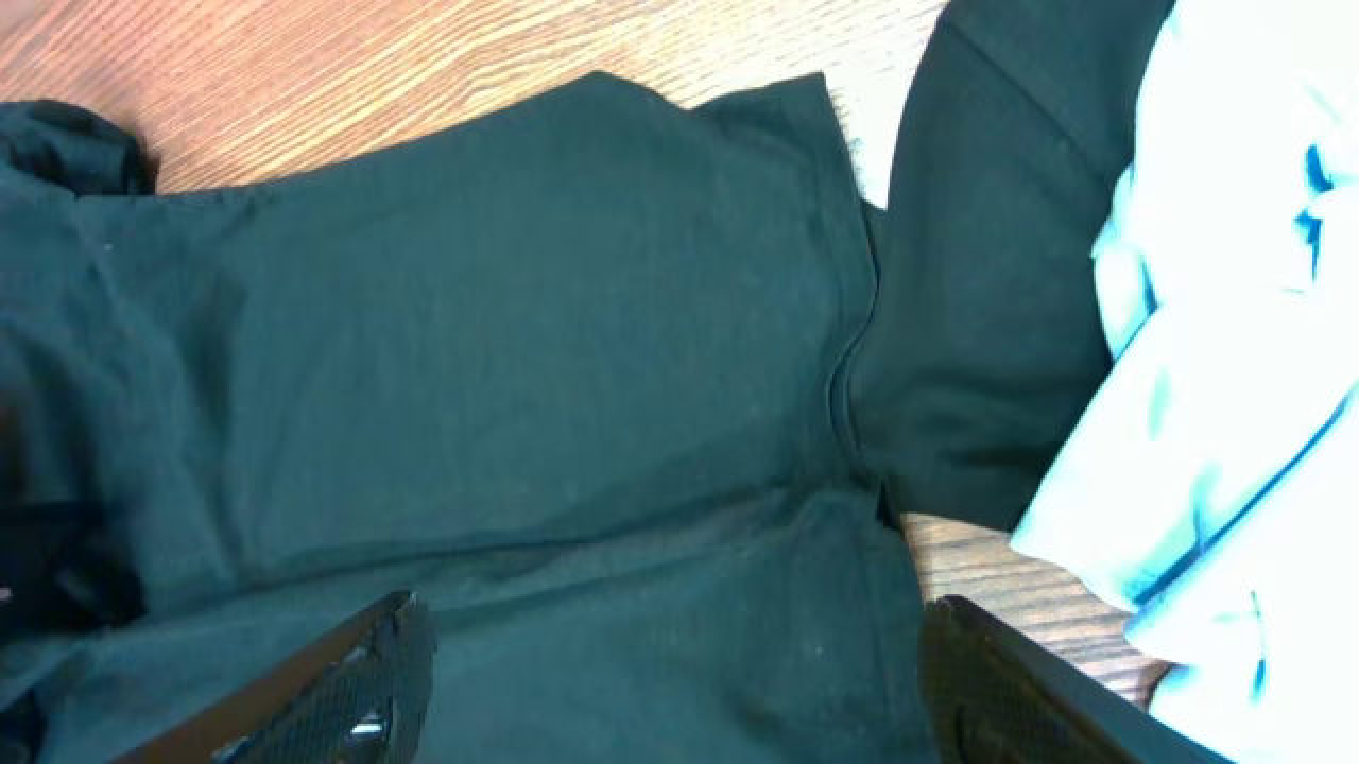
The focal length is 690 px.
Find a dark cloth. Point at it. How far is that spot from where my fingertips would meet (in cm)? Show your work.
Where the fingertips would meet: at (671, 632), depth ≈ 9.5 cm
Dark cloth: at (984, 361), depth ≈ 23.5 cm
Forward = object depth − fingertip depth = 23.5 − 9.5 = 14.0 cm
Right of the fingertips ≈ 10.7 cm
Down from the fingertips ≈ -4.1 cm
Distance = √(forward² + right² + down²) = √(14.0² + 10.7² + (-4.1)²) = 18.1 cm
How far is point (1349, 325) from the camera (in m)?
0.180
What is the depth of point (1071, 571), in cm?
22.3
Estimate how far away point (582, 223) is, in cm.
28.9
